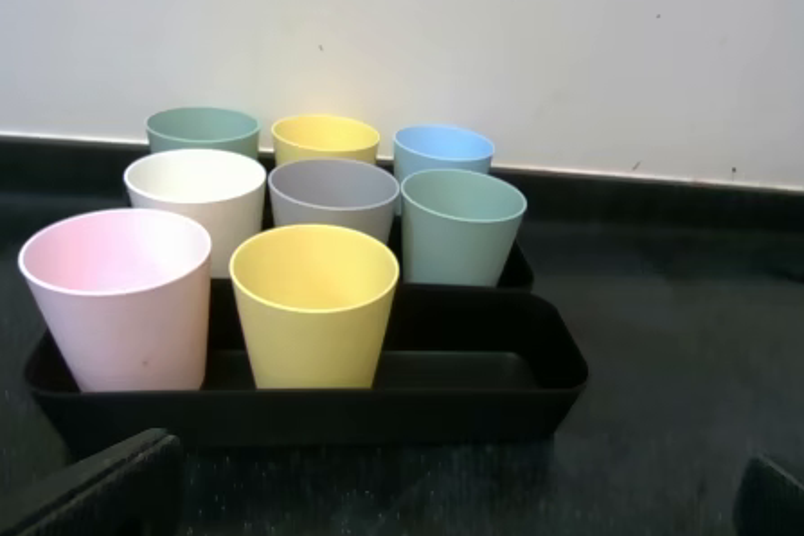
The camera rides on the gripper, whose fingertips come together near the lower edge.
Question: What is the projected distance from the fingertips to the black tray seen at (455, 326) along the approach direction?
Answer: 23.5 centimetres

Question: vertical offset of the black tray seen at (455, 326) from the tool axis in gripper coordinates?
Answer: 9.7 centimetres down

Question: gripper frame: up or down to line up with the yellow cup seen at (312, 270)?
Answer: Down

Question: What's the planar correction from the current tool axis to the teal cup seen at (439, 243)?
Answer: 1.1 centimetres left, 4.9 centimetres down

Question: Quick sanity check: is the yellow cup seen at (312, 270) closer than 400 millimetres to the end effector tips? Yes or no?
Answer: Yes

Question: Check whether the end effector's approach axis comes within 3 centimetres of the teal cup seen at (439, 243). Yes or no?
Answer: No

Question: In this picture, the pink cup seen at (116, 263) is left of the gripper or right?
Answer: Left

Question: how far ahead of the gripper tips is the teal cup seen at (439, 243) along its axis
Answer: 24.6 centimetres

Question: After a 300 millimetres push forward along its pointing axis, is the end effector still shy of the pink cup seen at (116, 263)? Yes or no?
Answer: No

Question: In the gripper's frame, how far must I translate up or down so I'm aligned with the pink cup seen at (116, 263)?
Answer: 3.4 centimetres down

